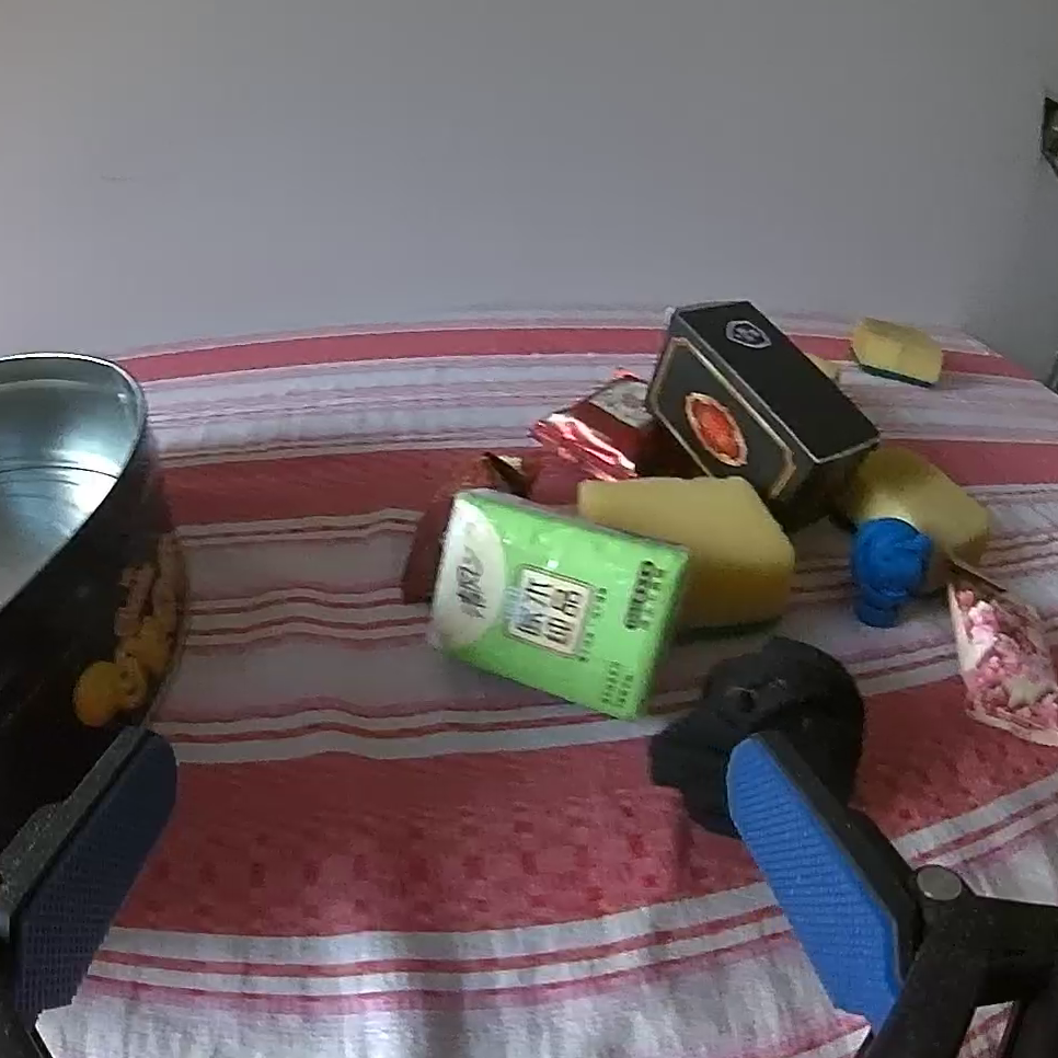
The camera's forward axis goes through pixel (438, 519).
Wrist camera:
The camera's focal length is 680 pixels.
Estimate where the pink floral packet is relative to the camera in 3D, returning x, y, z in centimeters with axes x right, y up, z backward.
(19.9, -3.6, -18.3)
What is the camera-relative position of the green tissue pack, in centimeters, with the axes x right, y up, z backward?
(3.2, -1.9, -18.8)
so where's the yellow sponge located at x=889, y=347 relative to the camera? x, y, z please, in centimeters, axes x right, y up, z backward.
(33.7, 14.4, -42.2)
